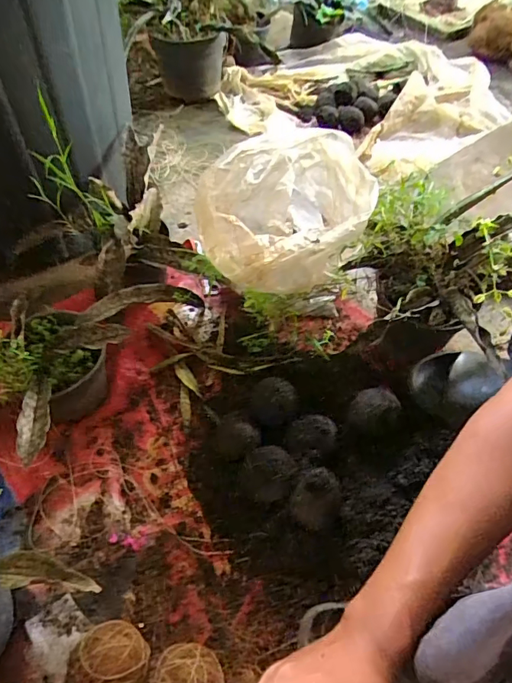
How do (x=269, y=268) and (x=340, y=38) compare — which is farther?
(x=340, y=38)

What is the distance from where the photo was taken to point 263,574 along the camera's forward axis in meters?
0.53

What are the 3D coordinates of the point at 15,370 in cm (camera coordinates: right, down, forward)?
(-27.6, 3.4, 54.4)

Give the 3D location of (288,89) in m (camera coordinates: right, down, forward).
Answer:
(0.087, -0.665, 1.252)

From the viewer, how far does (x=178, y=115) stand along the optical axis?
1150 mm

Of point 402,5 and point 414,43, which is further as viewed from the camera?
point 402,5

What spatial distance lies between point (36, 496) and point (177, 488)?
17.1cm

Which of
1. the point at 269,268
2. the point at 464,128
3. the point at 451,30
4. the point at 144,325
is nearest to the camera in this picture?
the point at 269,268

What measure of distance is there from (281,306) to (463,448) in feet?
1.14

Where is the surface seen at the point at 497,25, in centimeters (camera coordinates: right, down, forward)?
(66.5, -86.8, 130.6)

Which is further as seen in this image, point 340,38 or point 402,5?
point 402,5

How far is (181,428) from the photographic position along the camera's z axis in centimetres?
64.2

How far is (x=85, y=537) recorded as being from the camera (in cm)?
55.1

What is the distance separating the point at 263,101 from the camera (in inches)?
48.14

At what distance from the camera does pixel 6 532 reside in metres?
0.56

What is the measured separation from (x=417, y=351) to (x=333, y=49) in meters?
1.06

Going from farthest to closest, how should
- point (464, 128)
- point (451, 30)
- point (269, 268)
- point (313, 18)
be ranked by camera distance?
point (451, 30) → point (313, 18) → point (464, 128) → point (269, 268)

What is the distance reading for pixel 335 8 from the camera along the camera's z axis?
1.35 metres

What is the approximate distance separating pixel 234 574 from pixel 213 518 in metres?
0.07

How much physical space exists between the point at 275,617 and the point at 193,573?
101mm

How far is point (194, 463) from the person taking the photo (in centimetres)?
60.3

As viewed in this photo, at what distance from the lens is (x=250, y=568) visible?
0.54 m

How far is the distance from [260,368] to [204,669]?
0.36 metres
